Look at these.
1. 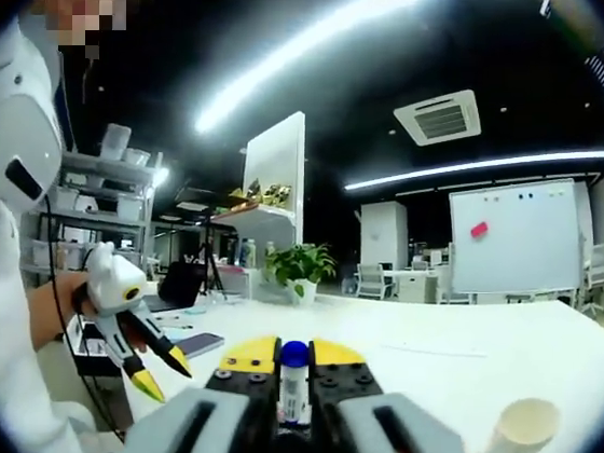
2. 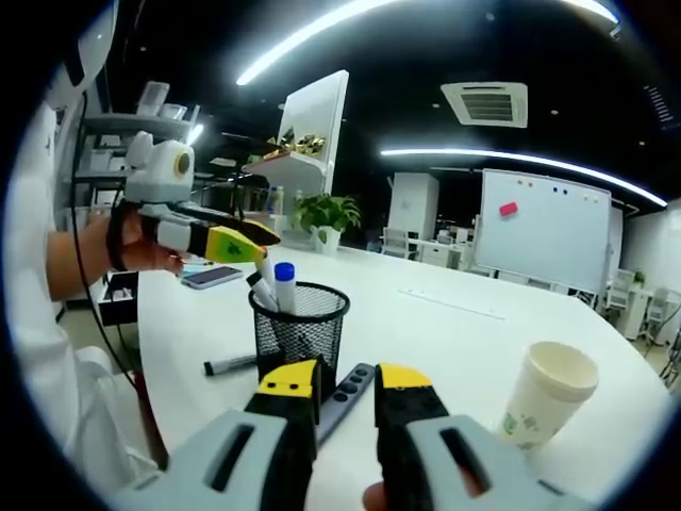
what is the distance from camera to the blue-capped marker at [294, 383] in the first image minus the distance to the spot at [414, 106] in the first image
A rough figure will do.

around -1.8 meters

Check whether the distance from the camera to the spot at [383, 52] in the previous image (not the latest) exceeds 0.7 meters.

yes

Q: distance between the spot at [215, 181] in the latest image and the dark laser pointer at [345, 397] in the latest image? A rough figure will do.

around 7.2 meters

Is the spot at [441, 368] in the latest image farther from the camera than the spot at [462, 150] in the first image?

no

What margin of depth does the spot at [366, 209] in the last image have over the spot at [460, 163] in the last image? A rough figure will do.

around 1.1 meters

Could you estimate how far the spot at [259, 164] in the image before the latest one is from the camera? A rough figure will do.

around 1.9 meters

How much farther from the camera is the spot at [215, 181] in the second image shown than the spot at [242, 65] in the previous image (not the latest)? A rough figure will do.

3.8 meters

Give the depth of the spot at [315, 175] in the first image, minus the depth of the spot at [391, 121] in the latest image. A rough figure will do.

1.4 meters

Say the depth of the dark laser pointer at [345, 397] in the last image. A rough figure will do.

around 0.2 meters

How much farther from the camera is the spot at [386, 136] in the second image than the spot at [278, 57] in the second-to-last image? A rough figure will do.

2.2 meters

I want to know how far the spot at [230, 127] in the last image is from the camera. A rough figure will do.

around 3.3 meters

